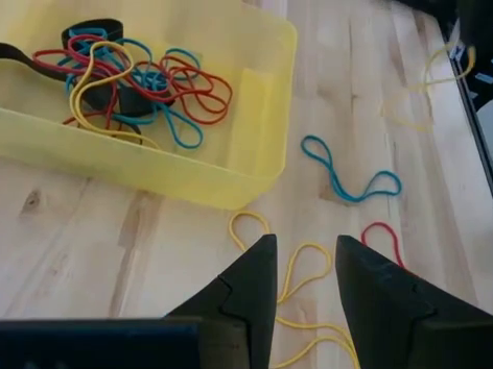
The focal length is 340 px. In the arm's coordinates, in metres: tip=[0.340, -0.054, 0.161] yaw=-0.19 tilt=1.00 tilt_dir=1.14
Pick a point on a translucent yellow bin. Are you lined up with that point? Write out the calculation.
Translucent yellow bin: pixel (217, 175)
Going straight down, the gripper lands at: (214, 340)
Error right in the picture ~ -0.021 m
Error up in the picture ~ 0.088 m
Picture right, in the arm's axes = (cos(yaw), sin(yaw)) = (cos(-0.19), sin(-0.19)) = (0.982, -0.189)
Picture up, in the arm's axes = (-sin(yaw), cos(yaw)) = (0.189, 0.982)
Move = error right * picture right + error up * picture up = -0.021 * (0.982, -0.189) + 0.088 * (0.189, 0.982) = (-0.004, 0.090) m
Goal = tip + move = (0.340, -0.054) + (-0.004, 0.090) = (0.336, 0.036) m
Distance to move = sqrt((-0.004)**2 + 0.090**2) = 0.090 m
Lined up (within 0.02 m)? 0.090 >= 0.02, so no
